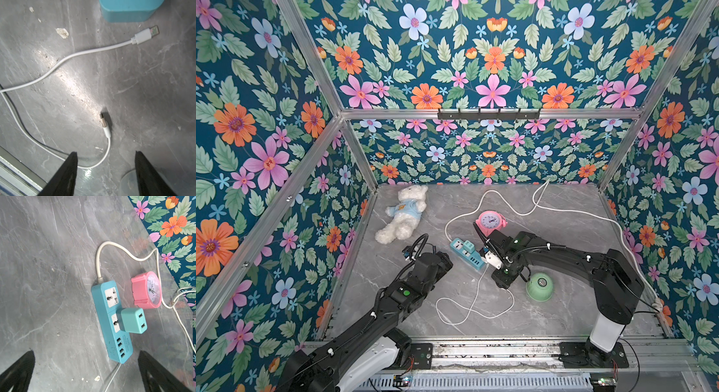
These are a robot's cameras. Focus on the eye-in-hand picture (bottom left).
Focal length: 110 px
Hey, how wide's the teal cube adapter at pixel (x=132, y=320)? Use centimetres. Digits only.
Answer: 4.3
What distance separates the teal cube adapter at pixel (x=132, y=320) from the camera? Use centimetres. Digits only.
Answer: 20.5
